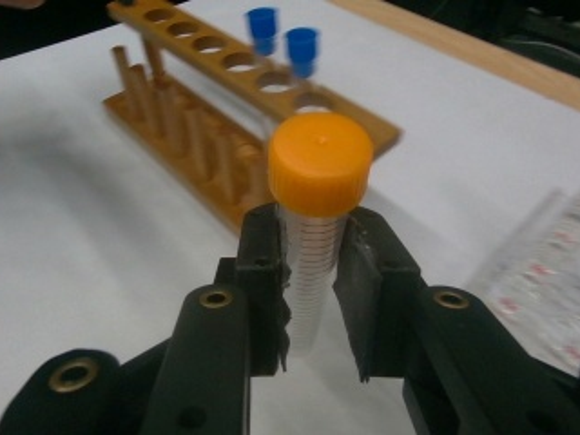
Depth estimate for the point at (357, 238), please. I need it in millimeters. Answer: Close to 87 millimeters.
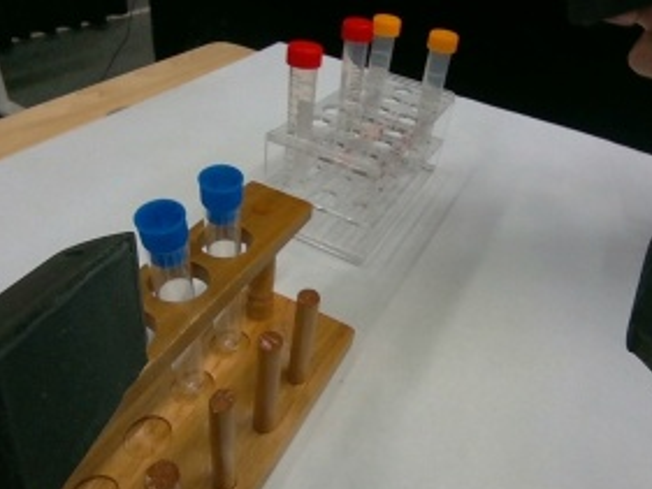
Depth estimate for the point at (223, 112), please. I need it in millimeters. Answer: Close to 491 millimeters.
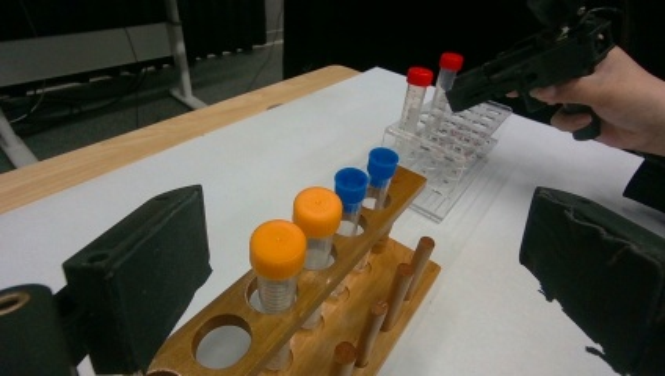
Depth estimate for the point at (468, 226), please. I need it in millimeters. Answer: Close to 330 millimeters.
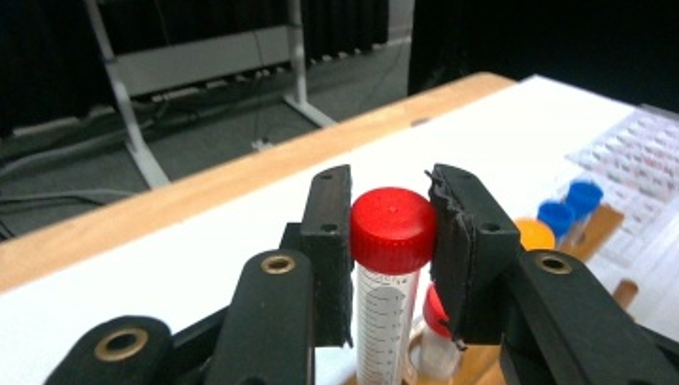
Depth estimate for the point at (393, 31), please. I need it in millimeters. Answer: Close to 2793 millimeters.
